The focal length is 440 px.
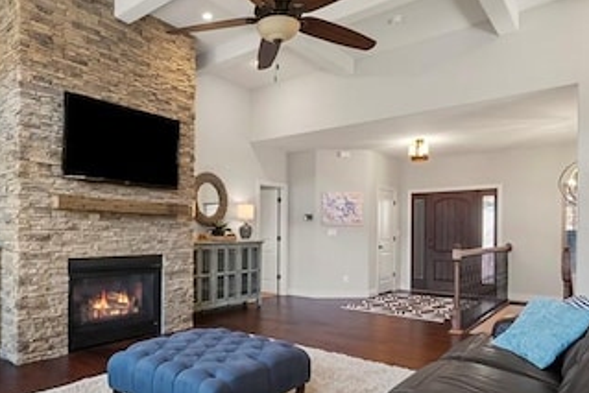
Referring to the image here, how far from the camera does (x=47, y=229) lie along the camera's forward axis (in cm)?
356

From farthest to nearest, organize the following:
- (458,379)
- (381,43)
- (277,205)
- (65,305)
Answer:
(277,205) → (381,43) → (65,305) → (458,379)

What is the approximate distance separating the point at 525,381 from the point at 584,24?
3.74 metres

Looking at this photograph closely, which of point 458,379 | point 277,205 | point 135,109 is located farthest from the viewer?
point 277,205

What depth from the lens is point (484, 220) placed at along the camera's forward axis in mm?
8143

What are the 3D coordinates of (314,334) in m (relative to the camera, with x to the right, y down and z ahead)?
(0.17, 1.48, 4.55)

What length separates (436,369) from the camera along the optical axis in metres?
2.12

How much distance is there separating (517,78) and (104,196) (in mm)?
4241

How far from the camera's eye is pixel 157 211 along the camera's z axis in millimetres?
4435

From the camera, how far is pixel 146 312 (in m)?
4.37

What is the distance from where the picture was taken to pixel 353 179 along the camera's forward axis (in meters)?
7.74

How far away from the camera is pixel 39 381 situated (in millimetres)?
2889

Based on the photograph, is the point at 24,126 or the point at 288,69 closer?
the point at 24,126

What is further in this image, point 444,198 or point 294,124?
point 444,198

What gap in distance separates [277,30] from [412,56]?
291 centimetres

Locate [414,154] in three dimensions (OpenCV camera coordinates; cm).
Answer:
(171, -58, 685)

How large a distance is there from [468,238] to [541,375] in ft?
21.1

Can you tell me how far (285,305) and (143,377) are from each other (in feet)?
14.4

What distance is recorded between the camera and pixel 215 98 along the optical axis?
6.41 m

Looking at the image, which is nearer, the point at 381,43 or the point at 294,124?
the point at 381,43

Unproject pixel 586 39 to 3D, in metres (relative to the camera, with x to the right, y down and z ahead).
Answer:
(2.58, -1.38, 4.45)

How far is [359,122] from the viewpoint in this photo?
585 cm

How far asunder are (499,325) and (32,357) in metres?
3.52
